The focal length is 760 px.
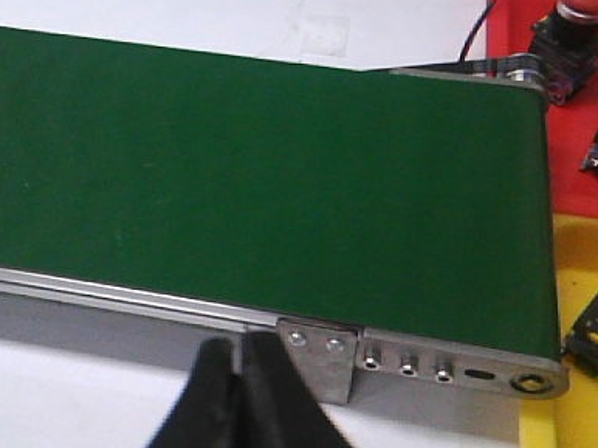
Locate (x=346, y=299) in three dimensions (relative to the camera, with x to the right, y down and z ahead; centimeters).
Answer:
(1.9, 3.1, 31.8)

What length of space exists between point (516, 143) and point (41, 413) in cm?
25.8

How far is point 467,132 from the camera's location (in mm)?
374

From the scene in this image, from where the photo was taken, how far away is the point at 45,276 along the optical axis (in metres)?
0.320

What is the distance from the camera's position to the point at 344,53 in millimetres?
509

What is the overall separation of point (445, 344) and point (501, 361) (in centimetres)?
2.1

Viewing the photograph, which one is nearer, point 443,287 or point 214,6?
point 443,287

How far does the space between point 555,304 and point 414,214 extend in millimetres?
67

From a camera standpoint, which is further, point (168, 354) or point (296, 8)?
point (296, 8)

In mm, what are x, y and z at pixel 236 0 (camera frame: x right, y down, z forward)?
(-45, -160, 538)

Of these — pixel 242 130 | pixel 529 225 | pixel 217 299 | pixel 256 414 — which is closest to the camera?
pixel 256 414

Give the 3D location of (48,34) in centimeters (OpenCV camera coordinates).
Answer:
(-13.7, -10.4, 40.7)

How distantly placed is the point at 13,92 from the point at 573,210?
292mm

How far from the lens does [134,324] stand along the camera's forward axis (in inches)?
15.24

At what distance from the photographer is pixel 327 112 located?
37.9 cm

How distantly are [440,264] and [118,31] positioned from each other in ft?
0.993

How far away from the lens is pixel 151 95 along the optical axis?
38.2 centimetres

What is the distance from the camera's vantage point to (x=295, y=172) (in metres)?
0.356

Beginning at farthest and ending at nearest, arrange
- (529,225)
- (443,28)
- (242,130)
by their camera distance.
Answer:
(443,28) > (242,130) > (529,225)

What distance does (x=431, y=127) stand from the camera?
37.5 cm

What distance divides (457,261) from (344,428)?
0.096 meters

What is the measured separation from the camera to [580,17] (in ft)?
1.418

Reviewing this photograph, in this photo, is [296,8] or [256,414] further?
[296,8]
